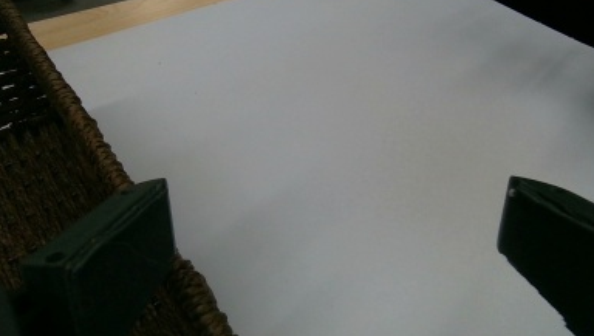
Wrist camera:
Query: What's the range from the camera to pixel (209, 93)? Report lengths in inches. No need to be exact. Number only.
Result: 13
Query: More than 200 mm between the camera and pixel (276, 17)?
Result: yes
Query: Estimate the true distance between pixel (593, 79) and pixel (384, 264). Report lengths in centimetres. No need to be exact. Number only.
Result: 41
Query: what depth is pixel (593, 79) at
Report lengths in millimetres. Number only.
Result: 421
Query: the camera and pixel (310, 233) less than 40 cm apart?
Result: yes
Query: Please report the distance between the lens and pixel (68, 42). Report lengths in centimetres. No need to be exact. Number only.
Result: 37
